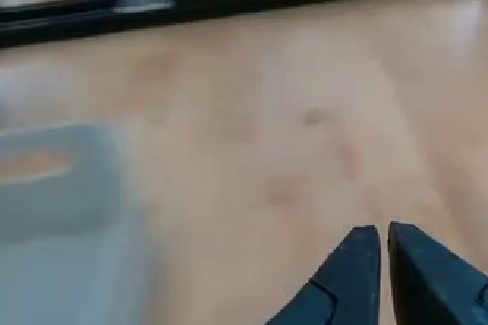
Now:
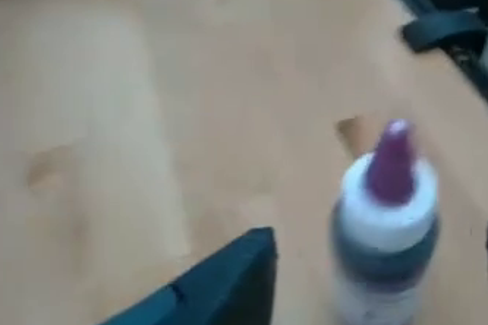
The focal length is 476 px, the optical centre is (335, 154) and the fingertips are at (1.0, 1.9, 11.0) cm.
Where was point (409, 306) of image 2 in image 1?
out of view
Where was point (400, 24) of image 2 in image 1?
out of view
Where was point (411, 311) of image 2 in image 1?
out of view
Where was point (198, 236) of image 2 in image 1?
[434, 162]
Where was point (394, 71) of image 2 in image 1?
out of view
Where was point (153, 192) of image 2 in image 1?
[396, 137]
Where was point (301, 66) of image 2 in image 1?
out of view
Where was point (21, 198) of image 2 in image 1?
[301, 133]
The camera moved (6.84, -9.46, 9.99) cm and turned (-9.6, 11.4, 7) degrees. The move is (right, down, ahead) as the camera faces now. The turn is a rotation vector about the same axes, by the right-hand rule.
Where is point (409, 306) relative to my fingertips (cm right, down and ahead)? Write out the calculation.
Match in image 1: out of view, so can't triangulate
Estimated depth ≈ 18.0 cm
Right of the camera = (x − centre x) × depth / focal length = (409 − 335) × 18.0 / 476 = 2.8 cm
Down from the camera = (y − centre y) × depth / focal length = (306 − 154) × 18.0 / 476 = 5.7 cm
From the fingertips = (right, down, depth) − fingertips = (2.8, 5.7, 18.0) − (1.0, 1.9, 11.0) = (1.8, 3.8, 7.0) cm
If I closed now, would that point be between the fingertips? no
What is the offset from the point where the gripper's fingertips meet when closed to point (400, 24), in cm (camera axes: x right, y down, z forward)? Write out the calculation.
Match in image 1: out of view, so can't triangulate
Estimated depth ≈ 34.6 cm
Right of the camera = (x − centre x) × depth / focal length = (400 − 335) × 34.6 / 476 = 4.7 cm
Down from the camera = (y − centre y) × depth / focal length = (24 − 154) × 34.6 / 476 = -9.4 cm
From the fingertips = (right, down, depth) − fingertips = (4.7, -9.4, 34.6) − (1.0, 1.9, 11.0) = (3.7, -11.3, 23.6) cm
If I closed now, would that point be between the fingertips? no
